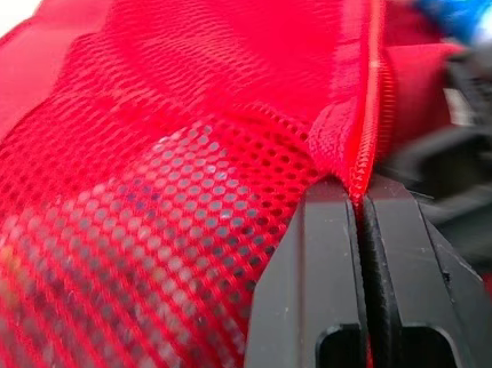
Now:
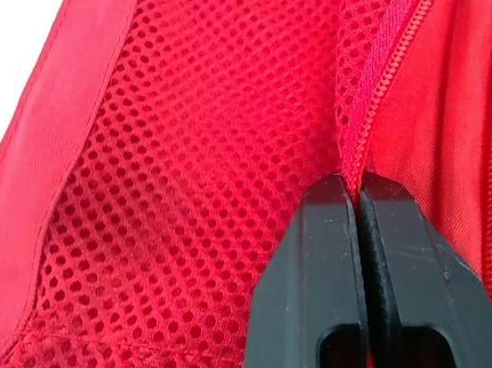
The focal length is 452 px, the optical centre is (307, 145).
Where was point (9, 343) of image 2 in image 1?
out of view
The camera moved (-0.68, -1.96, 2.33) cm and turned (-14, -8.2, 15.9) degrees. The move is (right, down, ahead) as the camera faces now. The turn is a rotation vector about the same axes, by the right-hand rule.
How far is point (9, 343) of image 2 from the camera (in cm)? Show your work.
Same point in image 1: out of view, so can't triangulate
Depth by eye ~ 9.8 cm
